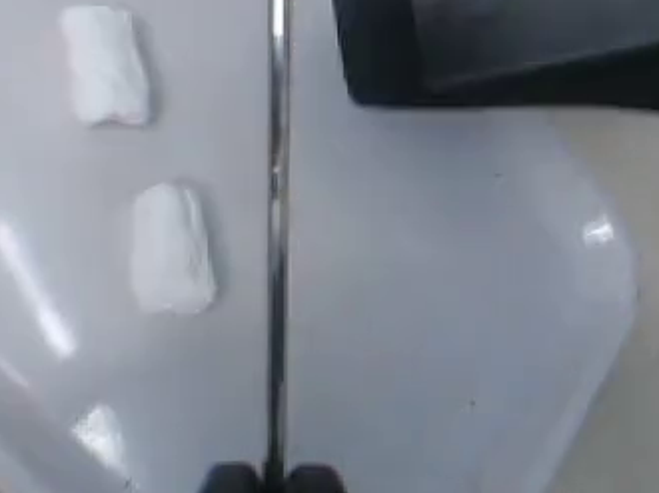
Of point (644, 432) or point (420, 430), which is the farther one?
point (644, 432)

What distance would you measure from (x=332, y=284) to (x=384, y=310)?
0.02 meters

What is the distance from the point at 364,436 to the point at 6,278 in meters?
0.10

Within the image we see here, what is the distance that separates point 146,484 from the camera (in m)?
0.21

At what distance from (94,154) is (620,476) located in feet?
0.59

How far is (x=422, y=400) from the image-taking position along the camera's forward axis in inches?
10.25

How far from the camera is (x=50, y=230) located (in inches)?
8.40

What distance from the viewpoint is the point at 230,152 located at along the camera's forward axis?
0.25 metres

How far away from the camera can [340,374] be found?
0.25 m

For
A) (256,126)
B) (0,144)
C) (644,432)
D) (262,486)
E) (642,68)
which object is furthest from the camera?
(644,432)

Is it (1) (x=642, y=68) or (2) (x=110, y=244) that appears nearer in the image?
(1) (x=642, y=68)

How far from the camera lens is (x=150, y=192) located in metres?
0.23

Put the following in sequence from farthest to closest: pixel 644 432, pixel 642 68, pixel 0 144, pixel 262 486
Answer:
pixel 644 432 → pixel 0 144 → pixel 642 68 → pixel 262 486

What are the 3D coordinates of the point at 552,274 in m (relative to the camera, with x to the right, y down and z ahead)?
(0.067, 0.009, 0.305)

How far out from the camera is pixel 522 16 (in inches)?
7.60

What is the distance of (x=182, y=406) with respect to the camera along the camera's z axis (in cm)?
22.0

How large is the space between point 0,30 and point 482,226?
0.15 m

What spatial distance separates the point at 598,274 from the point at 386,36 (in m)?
0.14

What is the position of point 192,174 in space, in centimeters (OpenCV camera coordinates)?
(-3.4, -1.8, 24.0)

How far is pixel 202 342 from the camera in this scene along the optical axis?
0.746ft

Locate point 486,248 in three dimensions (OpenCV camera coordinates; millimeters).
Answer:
(46, 1, 292)

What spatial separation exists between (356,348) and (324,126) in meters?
0.06

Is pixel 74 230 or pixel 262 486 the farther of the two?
pixel 74 230
